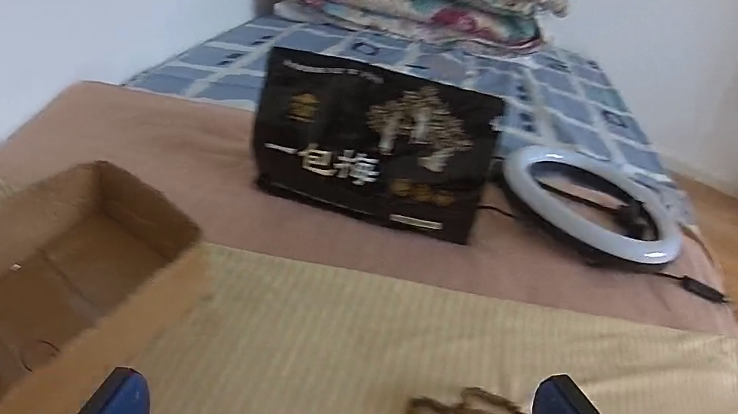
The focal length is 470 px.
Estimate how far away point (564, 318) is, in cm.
37.5
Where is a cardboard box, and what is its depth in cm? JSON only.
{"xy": [62, 283], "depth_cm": 34.3}
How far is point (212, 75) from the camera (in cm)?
77.3
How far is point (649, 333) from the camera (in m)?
0.367
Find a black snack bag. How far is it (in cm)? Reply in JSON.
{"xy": [385, 147], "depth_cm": 43.0}
